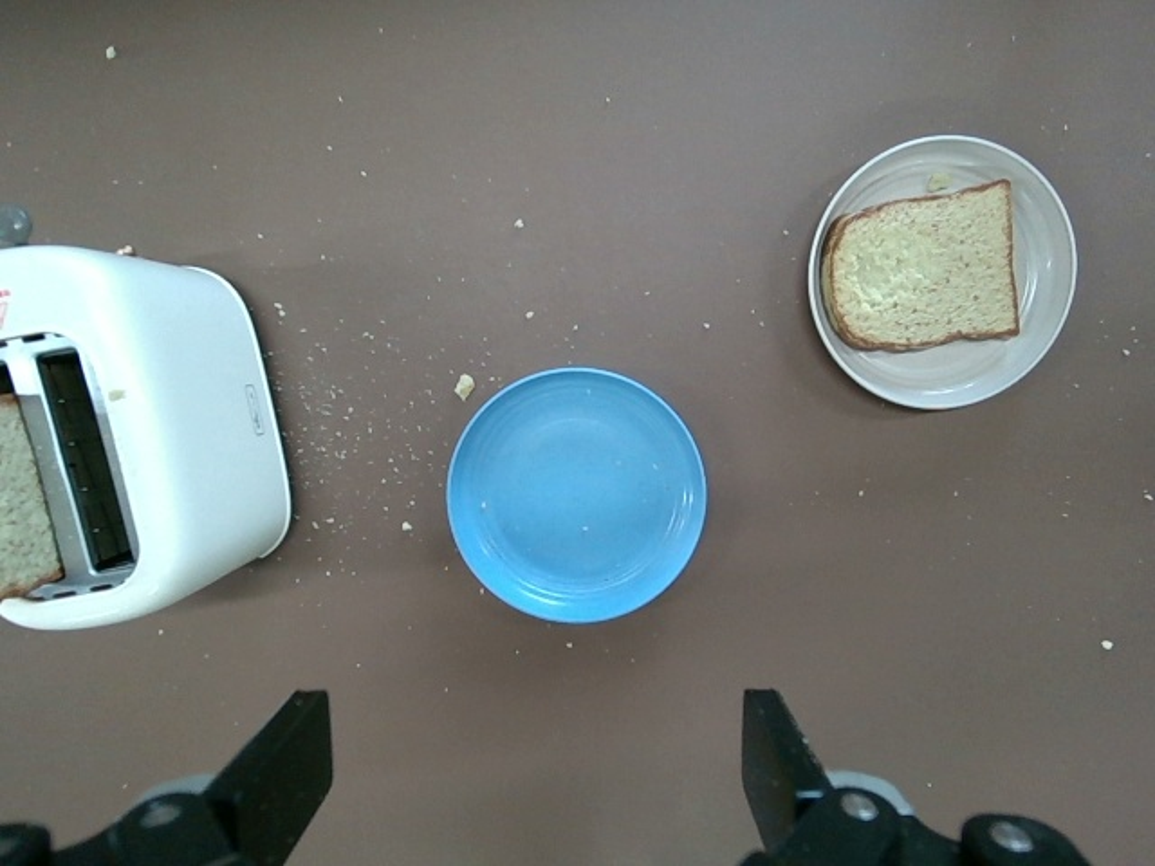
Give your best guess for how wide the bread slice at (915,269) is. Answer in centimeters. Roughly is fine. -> Just about 14 cm.
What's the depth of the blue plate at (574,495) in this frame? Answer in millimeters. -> About 551 mm from the camera.
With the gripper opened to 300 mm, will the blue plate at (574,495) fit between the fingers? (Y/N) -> Y
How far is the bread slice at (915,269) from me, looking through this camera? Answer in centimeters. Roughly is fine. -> That's 51 cm.
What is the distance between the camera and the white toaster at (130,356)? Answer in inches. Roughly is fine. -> 15 in.
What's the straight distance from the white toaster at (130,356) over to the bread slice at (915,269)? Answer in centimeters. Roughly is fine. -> Approximately 52 cm.
